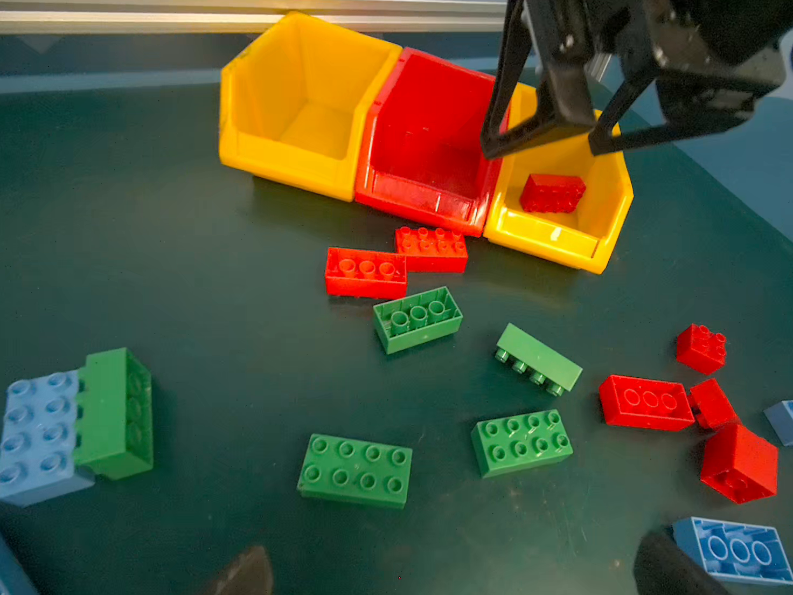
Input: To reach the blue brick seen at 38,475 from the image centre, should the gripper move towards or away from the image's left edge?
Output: Towards.
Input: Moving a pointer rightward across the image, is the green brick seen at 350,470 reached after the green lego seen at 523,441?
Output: No.
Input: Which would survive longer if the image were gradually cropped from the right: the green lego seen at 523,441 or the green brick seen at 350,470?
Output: The green brick.
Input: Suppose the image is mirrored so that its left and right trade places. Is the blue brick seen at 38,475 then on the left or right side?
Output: Right.
